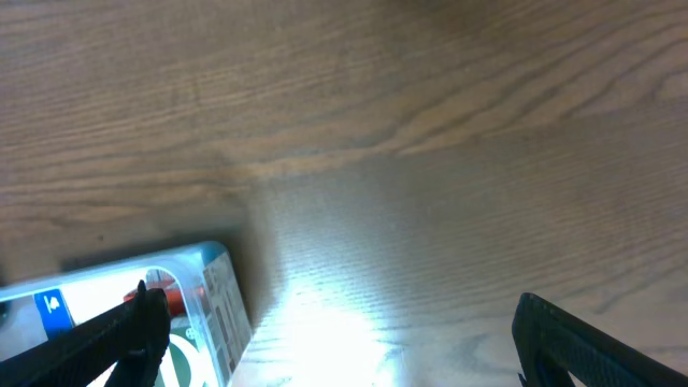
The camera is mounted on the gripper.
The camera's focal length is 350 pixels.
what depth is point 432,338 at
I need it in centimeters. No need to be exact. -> 33 cm
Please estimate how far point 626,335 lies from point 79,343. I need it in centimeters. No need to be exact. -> 41 cm
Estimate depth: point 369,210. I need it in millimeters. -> 320 mm
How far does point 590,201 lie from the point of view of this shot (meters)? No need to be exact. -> 0.30 m
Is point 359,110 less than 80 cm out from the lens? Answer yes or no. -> Yes
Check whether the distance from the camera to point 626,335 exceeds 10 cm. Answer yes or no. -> Yes
